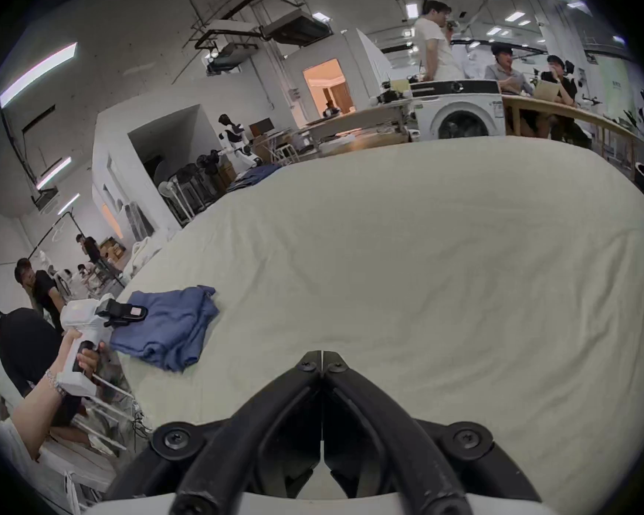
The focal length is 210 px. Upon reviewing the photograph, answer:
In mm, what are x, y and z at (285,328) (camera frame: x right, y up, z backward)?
(-44, -87, -247)

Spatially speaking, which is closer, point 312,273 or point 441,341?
point 441,341

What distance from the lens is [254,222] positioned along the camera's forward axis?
55.5 centimetres

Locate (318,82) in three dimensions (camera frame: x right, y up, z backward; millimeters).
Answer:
(-87, 5357, -4968)

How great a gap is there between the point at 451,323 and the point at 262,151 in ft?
16.48

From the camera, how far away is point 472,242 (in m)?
0.24

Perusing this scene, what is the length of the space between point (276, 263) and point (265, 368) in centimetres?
19.1

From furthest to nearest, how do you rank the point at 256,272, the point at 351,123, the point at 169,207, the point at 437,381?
the point at 169,207
the point at 351,123
the point at 256,272
the point at 437,381

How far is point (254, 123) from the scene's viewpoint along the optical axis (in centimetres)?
434.7

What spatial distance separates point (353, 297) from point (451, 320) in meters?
0.12

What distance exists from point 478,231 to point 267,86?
6.65 m

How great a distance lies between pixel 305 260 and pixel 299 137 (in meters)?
6.15

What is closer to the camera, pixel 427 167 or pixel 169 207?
pixel 427 167

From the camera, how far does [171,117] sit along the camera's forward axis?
10.471ft

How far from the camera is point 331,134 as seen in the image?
1429 millimetres

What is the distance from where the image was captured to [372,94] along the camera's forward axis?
4511 mm

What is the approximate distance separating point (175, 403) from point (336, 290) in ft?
0.92

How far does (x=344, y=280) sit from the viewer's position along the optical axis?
277 mm

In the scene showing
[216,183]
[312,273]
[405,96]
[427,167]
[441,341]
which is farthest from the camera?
[216,183]

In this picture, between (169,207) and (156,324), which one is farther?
(169,207)

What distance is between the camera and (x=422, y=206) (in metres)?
0.35

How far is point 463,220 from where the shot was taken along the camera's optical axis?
0.28 meters

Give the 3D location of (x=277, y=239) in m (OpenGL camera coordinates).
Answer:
(-0.092, 0.037, -0.430)
